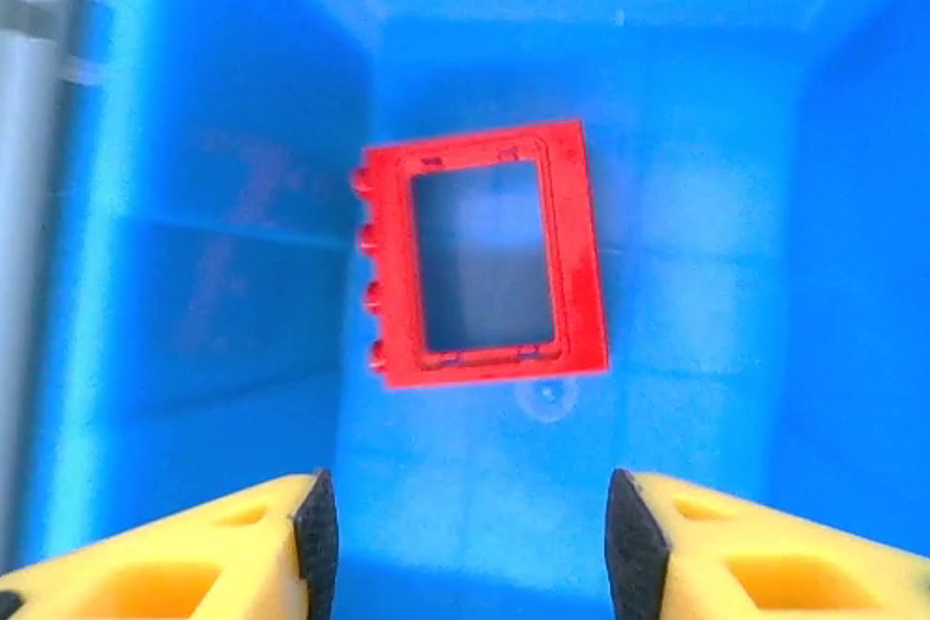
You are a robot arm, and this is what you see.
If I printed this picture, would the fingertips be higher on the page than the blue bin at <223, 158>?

No

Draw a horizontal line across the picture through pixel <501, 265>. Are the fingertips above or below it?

Below

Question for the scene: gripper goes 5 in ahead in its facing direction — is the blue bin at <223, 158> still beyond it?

No

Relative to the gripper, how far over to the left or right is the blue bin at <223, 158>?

Left 1.9 in

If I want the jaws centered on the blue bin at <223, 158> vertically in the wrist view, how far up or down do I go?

Up 0.8 in

